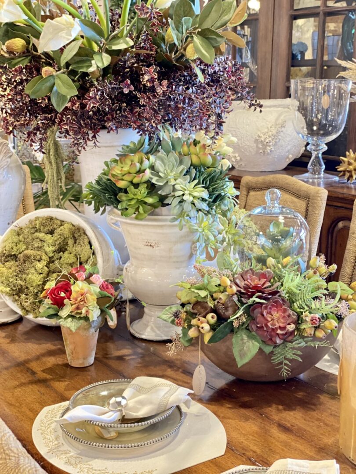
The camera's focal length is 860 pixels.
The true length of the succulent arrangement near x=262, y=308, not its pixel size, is 43 cm.
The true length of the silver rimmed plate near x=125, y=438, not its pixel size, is 24 cm.
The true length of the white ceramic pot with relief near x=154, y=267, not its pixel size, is 35 cm.
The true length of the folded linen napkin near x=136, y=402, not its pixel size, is 30 cm.
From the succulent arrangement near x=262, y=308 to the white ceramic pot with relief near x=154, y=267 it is 46 cm.
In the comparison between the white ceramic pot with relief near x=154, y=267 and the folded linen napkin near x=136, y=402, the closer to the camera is the folded linen napkin.
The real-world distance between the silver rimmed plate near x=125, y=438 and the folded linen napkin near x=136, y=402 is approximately 9 cm.
